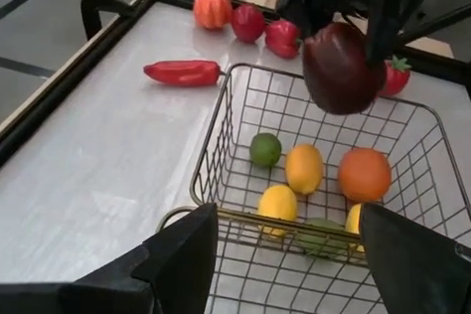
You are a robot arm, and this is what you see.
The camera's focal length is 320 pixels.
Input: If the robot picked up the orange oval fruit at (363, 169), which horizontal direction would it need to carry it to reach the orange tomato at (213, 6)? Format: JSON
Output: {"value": "left"}
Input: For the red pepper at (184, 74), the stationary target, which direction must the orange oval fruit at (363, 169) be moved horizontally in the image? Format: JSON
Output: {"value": "left"}
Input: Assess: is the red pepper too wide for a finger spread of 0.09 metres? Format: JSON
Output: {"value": false}
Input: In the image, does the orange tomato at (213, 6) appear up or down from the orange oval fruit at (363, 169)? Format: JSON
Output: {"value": "up"}
